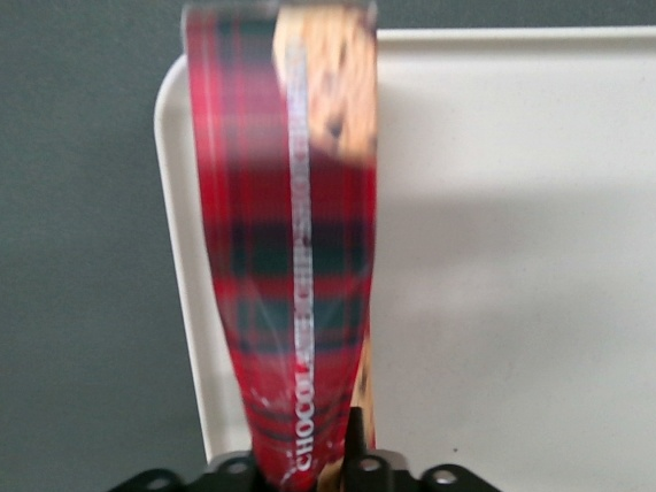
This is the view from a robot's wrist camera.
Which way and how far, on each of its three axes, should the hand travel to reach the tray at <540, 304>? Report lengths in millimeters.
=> Move the gripper 103 millimeters right, 35 millimeters up and 47 millimeters forward.
